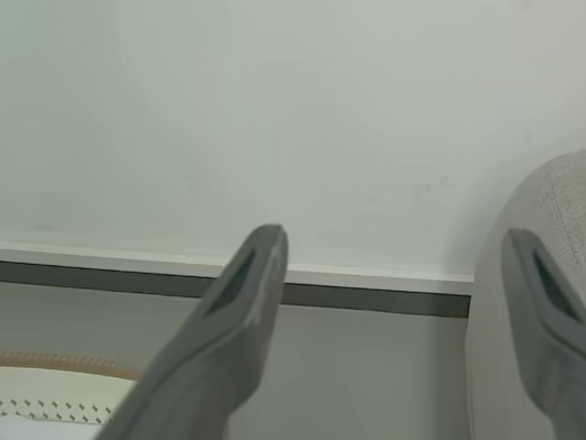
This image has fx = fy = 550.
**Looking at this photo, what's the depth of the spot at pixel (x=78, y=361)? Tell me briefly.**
From the lens, the spot at pixel (x=78, y=361) is about 52.9 centimetres away.

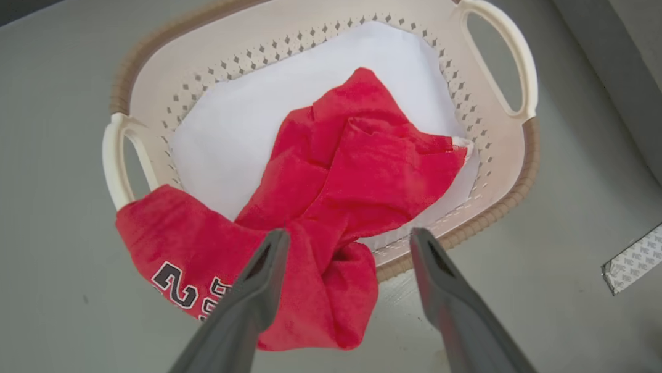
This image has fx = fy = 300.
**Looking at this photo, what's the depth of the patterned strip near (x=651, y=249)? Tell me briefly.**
From the lens, the patterned strip near (x=651, y=249) is about 36.2 centimetres away.

